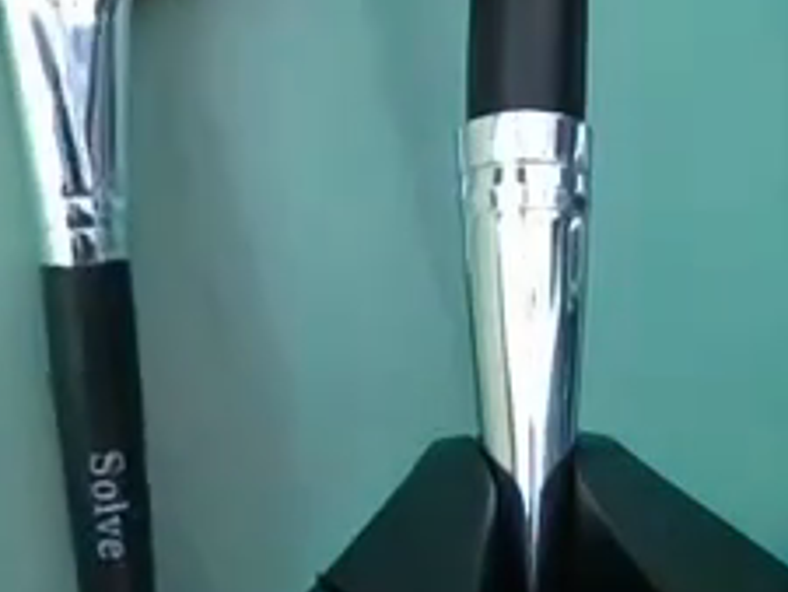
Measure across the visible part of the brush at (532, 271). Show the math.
Real size ≈ 1.0 cm
Endpoints: (467, 271), (583, 271)
Size in the image = 583 - 467 = 116 px
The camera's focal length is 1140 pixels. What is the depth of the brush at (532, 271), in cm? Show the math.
Depth = focal length × real size / size in the image = 1140 × 1.0 / 116 = 9.8 cm
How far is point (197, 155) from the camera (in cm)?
17.1
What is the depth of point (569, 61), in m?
0.102
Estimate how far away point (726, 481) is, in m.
0.222
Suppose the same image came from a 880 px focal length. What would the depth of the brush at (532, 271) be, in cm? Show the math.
Depth = focal length × real size / size in the image = 880 × 1.0 / 116 = 7.6 cm
